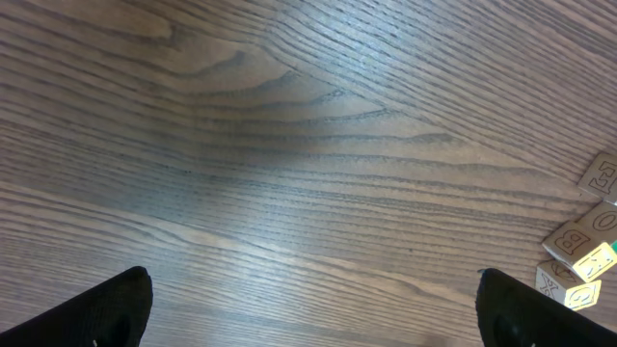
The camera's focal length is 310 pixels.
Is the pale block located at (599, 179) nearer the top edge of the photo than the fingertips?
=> Yes.
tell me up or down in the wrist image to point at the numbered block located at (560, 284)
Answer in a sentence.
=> Shift down.
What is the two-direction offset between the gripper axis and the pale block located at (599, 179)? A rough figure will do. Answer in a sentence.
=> It's 21 centimeters to the right and 3 centimeters down in the gripper's frame.
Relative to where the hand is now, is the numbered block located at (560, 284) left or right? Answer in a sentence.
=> I'd say right.
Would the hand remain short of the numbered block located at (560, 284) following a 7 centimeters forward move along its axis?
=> yes
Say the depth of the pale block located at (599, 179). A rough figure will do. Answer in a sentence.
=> I'd say 23 centimeters.
